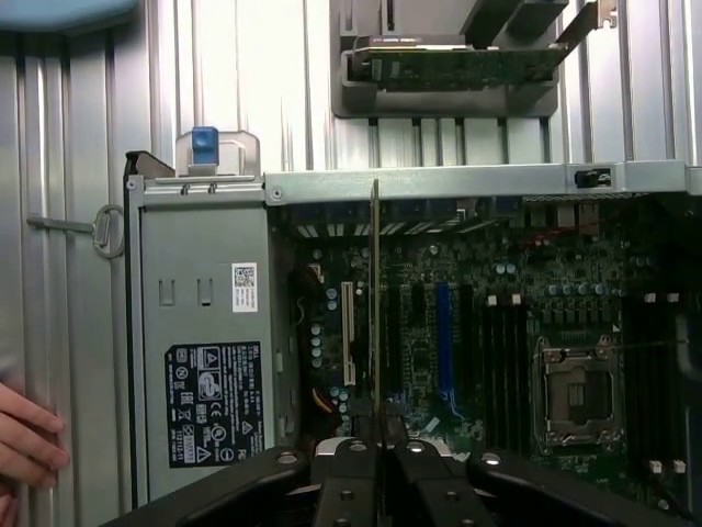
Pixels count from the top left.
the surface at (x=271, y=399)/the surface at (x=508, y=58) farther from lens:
the surface at (x=508, y=58)
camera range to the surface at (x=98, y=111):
15.3 inches
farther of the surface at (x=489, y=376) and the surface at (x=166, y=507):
the surface at (x=489, y=376)
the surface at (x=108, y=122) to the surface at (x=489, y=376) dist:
16.1 inches
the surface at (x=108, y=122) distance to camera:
15.3 inches
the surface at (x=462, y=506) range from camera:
3.1 inches
